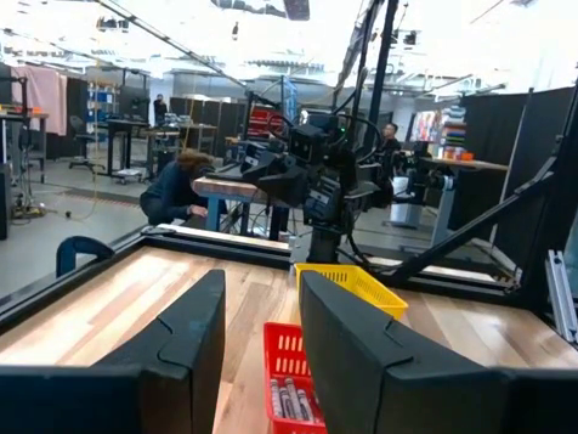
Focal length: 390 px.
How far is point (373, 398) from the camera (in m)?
0.063
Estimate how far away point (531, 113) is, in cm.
330.3
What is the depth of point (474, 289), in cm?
71.2
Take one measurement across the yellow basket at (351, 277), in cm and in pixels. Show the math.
Physical span ≈ 16.4 cm
Opposite edges: (295, 267), (403, 300)
Span in pixels = √((403 − 295)² + (300 − 267)²) = 113 px
